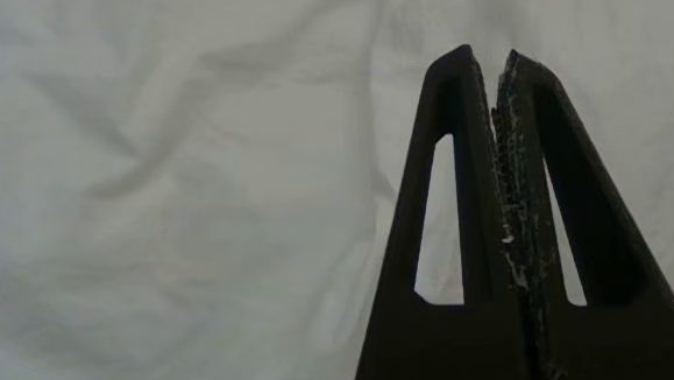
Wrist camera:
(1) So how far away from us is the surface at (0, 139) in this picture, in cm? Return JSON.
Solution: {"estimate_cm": 43.5}
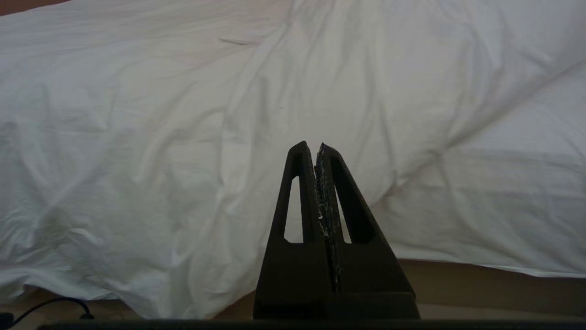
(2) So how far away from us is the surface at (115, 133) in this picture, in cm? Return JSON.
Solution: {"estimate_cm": 43.6}
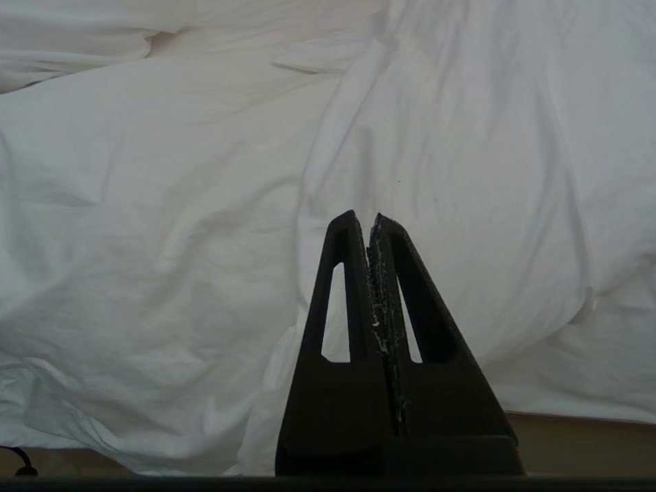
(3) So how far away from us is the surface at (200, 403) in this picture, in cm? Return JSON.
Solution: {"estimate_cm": 42.2}
